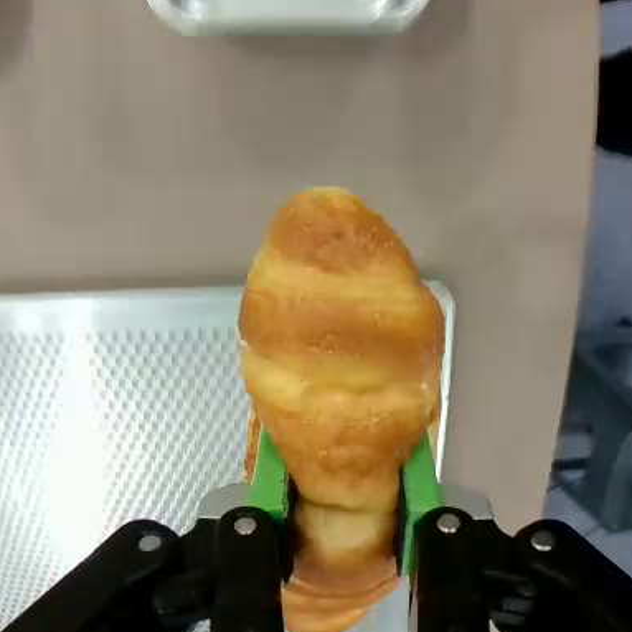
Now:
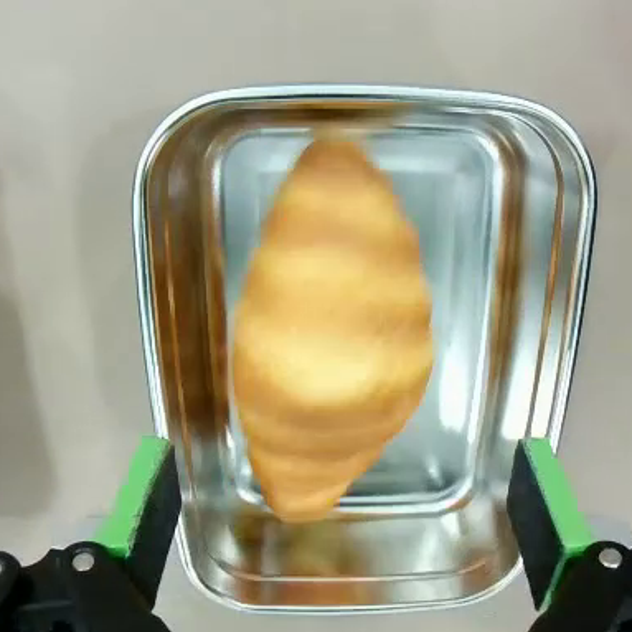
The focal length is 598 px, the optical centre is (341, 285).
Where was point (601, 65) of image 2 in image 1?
out of view
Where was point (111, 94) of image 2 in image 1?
out of view
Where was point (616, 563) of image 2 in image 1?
on the gripper
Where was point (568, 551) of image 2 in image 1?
on the gripper
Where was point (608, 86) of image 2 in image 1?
out of view
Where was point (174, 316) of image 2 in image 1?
out of view
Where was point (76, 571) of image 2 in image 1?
on the gripper
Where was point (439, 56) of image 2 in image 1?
out of view
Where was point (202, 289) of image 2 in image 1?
out of view
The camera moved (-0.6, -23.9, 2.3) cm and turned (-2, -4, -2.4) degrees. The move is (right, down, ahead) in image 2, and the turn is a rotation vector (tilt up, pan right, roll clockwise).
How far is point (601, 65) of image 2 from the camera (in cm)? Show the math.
Same point in image 1: out of view, so can't triangulate
Depth ≈ 19.6 cm
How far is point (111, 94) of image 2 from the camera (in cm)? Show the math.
Same point in image 1: out of view, so can't triangulate
Depth ≈ 19.5 cm
